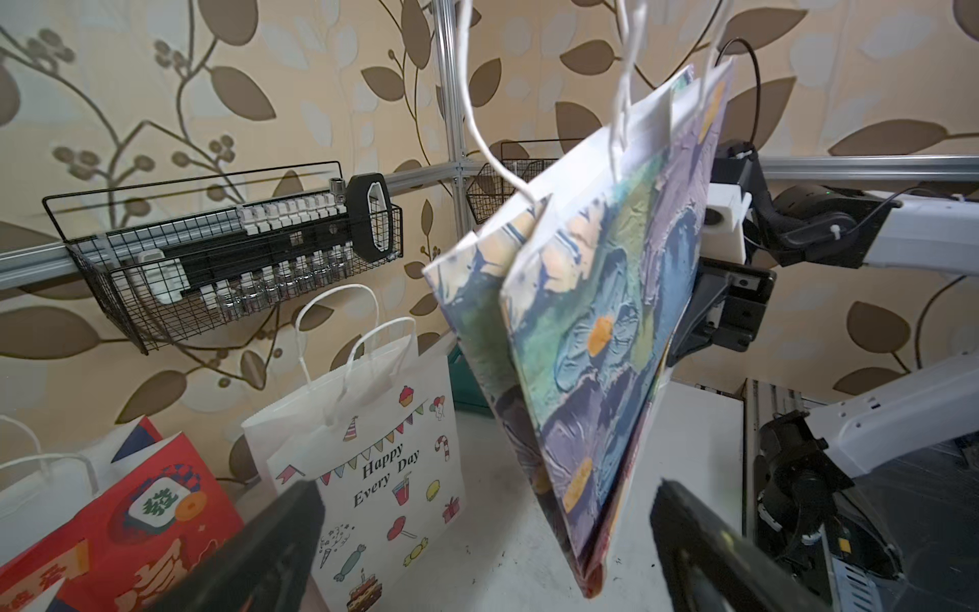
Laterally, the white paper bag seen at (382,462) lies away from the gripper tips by 120 mm to the left.
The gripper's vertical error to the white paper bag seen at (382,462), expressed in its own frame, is 238 mm down.
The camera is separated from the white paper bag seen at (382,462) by 390 mm.
